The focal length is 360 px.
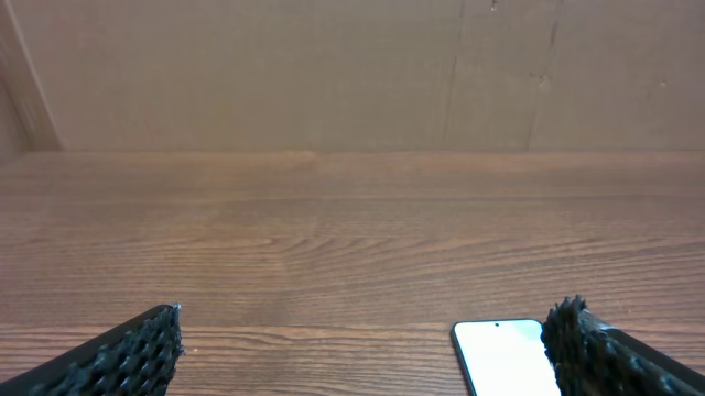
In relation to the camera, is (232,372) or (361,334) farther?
(361,334)

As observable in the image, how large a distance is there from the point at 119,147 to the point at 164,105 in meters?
0.125

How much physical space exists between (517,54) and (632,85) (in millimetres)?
204

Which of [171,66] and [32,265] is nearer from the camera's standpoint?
[32,265]

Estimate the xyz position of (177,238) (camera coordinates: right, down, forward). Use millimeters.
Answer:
(-202, 45, 410)

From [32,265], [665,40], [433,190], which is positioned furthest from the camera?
[665,40]

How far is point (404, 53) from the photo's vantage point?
1.812ft

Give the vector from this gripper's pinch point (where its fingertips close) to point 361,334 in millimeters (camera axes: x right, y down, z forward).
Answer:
(8, 79, 200)

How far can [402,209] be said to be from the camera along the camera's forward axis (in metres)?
0.459

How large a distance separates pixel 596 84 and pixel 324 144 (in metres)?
0.457

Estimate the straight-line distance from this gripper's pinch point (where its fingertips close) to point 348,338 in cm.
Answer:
21.2

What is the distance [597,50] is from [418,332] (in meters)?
0.537

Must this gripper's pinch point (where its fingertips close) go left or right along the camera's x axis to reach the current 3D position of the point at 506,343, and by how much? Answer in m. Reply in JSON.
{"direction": "right", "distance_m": 0.123}

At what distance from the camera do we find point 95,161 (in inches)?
23.27

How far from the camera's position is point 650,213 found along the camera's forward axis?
1.471ft

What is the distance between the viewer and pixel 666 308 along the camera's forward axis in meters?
0.316

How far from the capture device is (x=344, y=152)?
0.619 metres

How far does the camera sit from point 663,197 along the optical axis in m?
0.483

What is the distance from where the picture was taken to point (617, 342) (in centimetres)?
7.0

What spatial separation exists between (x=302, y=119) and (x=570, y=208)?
1.371 ft

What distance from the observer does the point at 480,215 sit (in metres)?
0.448

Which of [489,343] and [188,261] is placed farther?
[188,261]

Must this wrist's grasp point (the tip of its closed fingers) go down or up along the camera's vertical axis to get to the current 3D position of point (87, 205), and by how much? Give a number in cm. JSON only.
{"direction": "up", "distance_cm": 2.5}

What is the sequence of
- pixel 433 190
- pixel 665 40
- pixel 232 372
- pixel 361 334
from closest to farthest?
pixel 232 372 < pixel 361 334 < pixel 433 190 < pixel 665 40

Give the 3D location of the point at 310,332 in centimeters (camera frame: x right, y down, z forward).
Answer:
(-3.6, 11.1, 29.6)

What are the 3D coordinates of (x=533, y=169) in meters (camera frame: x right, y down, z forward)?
(0.281, -0.045, 0.555)

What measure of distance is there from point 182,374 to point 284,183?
0.993 feet
